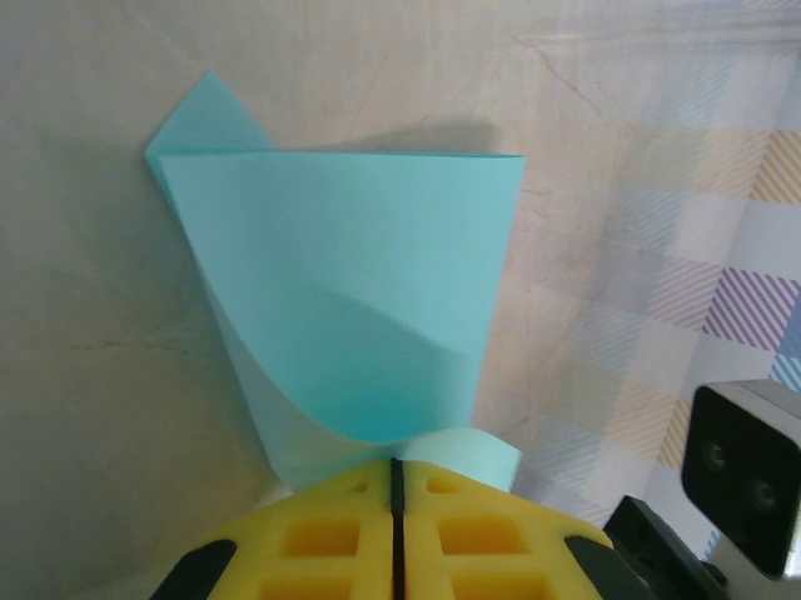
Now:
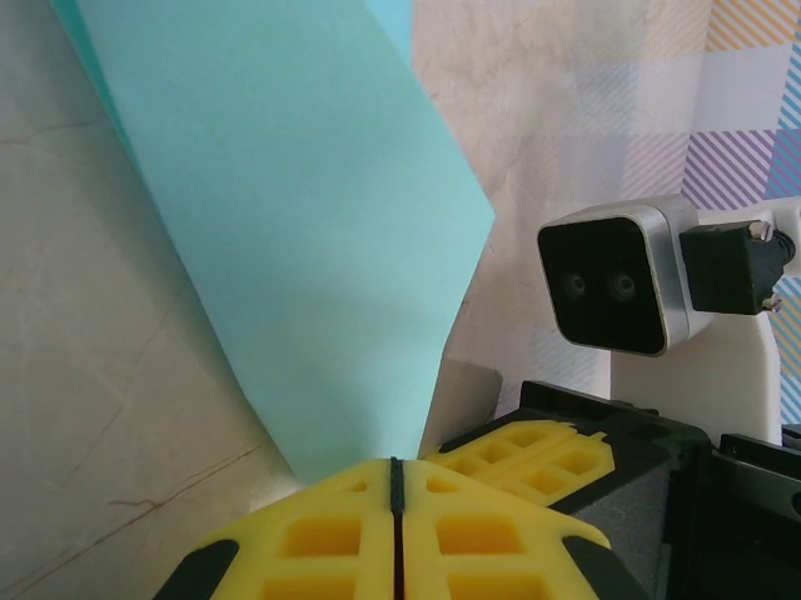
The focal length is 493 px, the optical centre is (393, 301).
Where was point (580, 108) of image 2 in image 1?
[637, 266]
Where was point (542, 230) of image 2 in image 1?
moved
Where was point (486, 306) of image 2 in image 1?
[538, 421]
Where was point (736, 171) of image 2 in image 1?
[759, 311]
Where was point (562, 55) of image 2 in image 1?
[633, 230]
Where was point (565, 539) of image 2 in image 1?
on the gripper
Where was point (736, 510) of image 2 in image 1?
out of view
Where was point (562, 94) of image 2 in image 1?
[627, 258]
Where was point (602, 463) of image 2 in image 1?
hidden
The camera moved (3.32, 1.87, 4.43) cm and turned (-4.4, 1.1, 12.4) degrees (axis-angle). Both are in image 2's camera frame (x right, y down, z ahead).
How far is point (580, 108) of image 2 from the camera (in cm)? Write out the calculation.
Match in image 1: (637, 266)
Lens distortion: small
Without the rotation = (637, 266) rotated by (4.4, -1.1, -12.4) degrees = (611, 177)
Parallax in y = 177 − 108 = 69 px
Pixels from centre = 177 − 301 = -124 px
Depth = (focal length × move down − pixels from centre × move ahead) / parallax = (493 × 1.87 − (-124) × 4.43) / 69 = (921.91 − (-549.32)) / 69 = 1471.23 / 69 = 21.3 cm
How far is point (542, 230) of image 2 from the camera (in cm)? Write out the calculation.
Match in image 1: it moved, so can't triangulate
Depth by eye ≈ 15.7 cm
